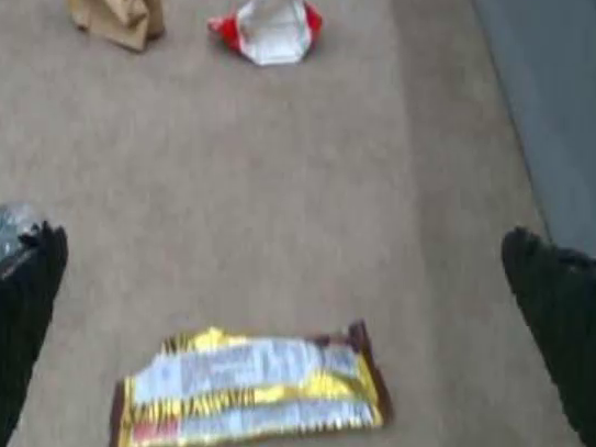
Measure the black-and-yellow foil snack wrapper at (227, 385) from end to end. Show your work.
True size ≈ 20.4 cm
Edges: (115, 398), (375, 368)
Size in pixels = √((375 - 115)² + (398 - 368)²) = 262 px
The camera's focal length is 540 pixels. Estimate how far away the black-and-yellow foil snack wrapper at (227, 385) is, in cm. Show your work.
Distance = focal length · true size / size in pixels = 540 · 20.4 / 262 = 42.0 cm
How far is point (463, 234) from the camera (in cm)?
52.0
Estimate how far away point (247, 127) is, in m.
0.644
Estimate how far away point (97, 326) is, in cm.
46.1
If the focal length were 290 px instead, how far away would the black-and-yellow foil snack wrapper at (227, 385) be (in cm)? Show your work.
Distance = focal length · true size / size in pixels = 290 · 20.4 / 262 = 22.6 cm
